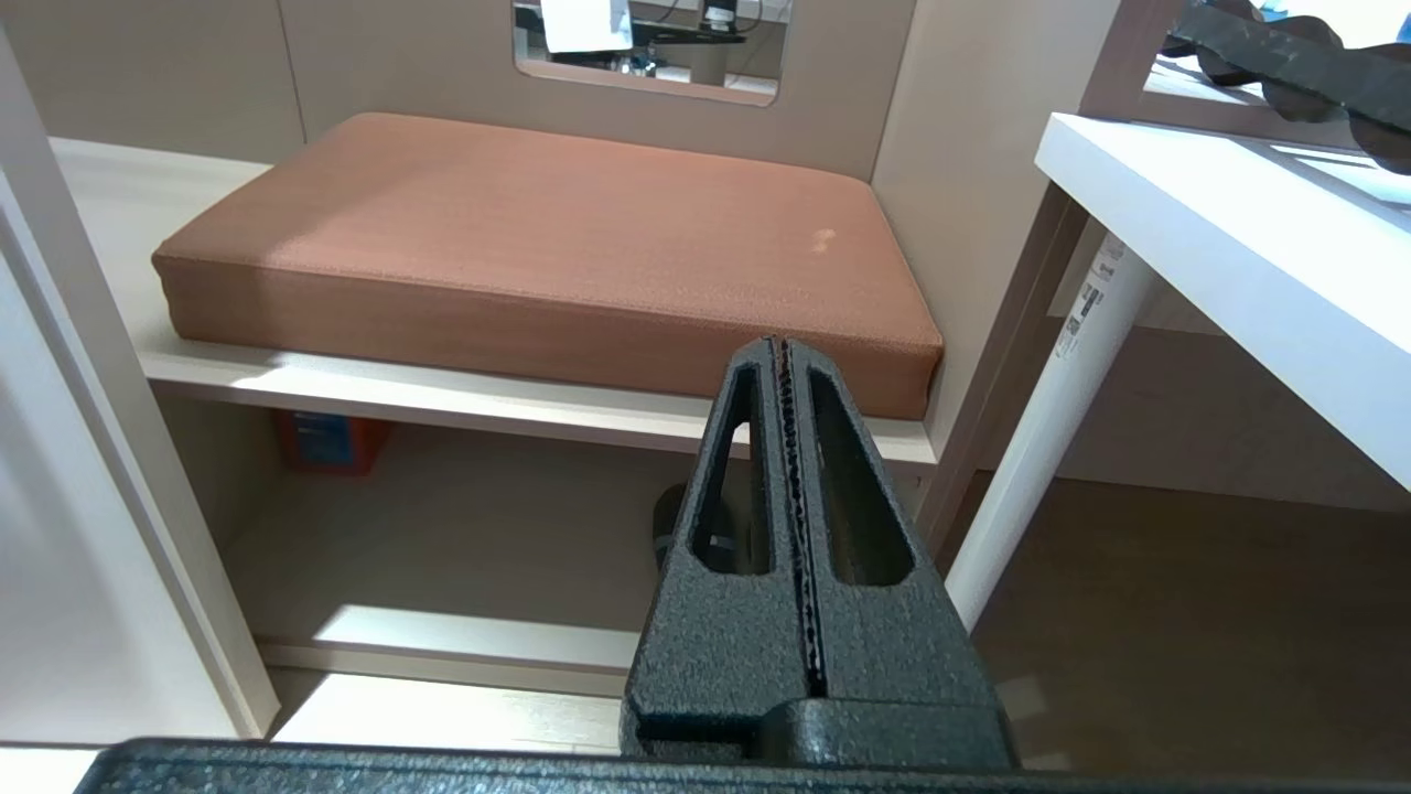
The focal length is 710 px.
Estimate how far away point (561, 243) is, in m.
0.661
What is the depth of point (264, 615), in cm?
79.1
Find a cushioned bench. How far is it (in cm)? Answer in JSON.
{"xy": [530, 236], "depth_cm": 66.1}
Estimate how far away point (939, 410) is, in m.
0.623
